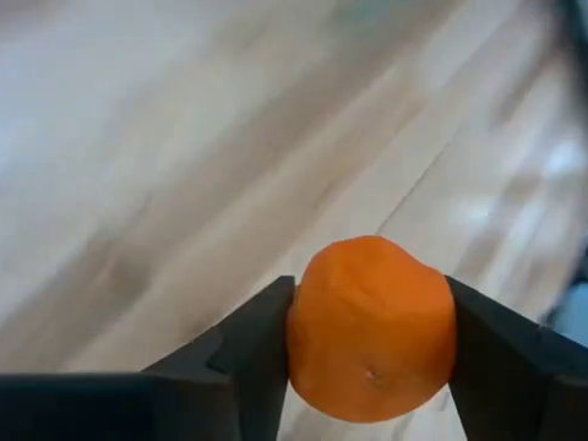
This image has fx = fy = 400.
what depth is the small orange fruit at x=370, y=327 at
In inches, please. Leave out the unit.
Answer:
3.0
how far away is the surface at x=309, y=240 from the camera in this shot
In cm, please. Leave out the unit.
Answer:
26.4
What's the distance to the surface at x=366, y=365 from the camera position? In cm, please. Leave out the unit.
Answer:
7.8
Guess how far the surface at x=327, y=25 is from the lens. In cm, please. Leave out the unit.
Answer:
27.4
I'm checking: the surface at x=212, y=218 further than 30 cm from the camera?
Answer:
No.
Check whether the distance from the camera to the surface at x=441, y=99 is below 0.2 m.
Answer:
No.
